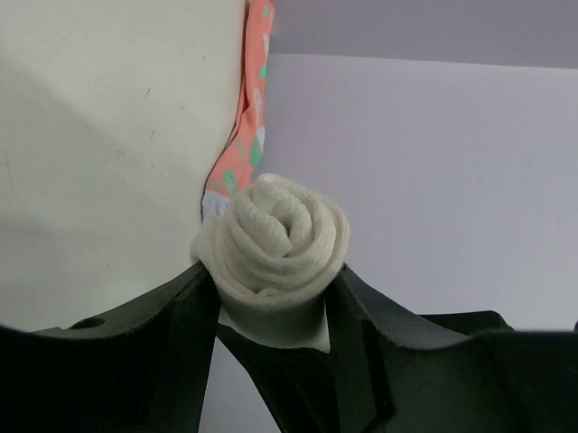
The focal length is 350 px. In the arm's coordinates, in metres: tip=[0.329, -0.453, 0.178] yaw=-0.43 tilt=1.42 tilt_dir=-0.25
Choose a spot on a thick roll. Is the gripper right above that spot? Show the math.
Thick roll: pixel (275, 248)
Where the gripper would land: left of the image
Offset right in the image ≈ -0.019 m, after correcting for the viewing angle (in raw pixels, the point is right of the landing spot)
Offset up in the image ≈ 0.027 m
Image right, in the arm's axes = (cos(yaw), sin(yaw)) = (cos(-0.43), sin(-0.43)) = (0.909, -0.417)
Image up, in the arm's axes = (-sin(yaw), cos(yaw)) = (0.417, 0.909)
Move = offset right × image right + offset up × image up = -0.019 × (0.909, -0.417) + 0.027 × (0.417, 0.909) = (-0.006, 0.032) m
Goal = tip + move = (0.329, -0.453) + (-0.006, 0.032) = (0.323, -0.421) m
Length of the move = √((-0.006)² + 0.032²) = 0.033 m
Lined up (within 0.02 m)? 0.033 ≥ 0.02, so no
